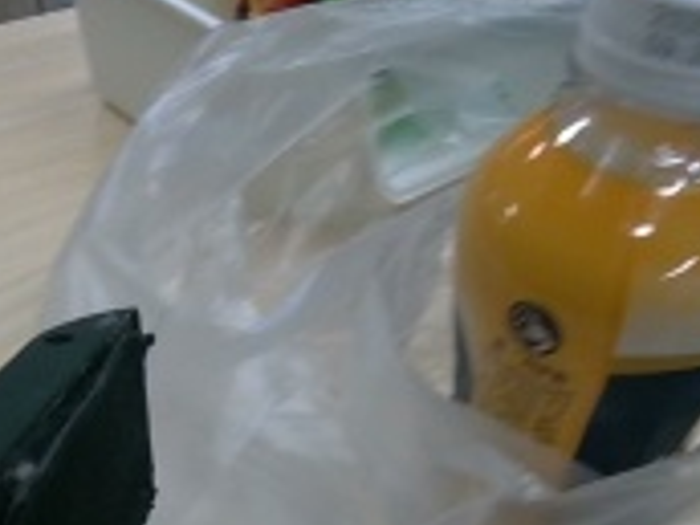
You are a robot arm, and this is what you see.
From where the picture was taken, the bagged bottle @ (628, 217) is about 5.3 inches away.
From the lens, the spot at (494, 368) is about 6.2 inches away.
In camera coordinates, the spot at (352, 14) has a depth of 9.5 inches.
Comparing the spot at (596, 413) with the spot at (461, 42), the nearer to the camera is the spot at (596, 413).
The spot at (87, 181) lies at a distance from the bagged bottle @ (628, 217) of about 11.7 inches.
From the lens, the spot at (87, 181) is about 15.2 inches away.
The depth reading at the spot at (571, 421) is 6.0 inches.
